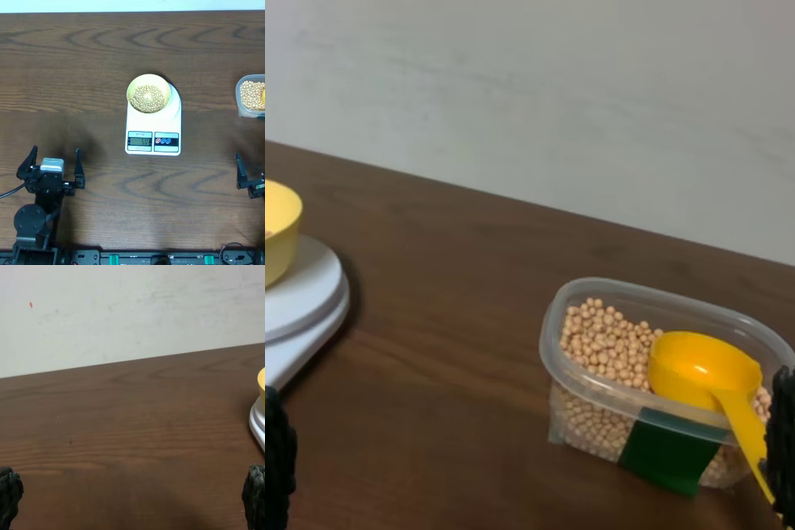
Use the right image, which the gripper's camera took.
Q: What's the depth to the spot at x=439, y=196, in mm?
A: Approximately 602 mm
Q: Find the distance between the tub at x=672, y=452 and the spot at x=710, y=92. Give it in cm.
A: Approximately 42 cm
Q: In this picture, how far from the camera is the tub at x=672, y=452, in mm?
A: Approximately 269 mm
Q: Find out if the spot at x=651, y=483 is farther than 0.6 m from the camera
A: No
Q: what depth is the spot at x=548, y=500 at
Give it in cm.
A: Approximately 27 cm
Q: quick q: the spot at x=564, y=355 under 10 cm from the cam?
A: No
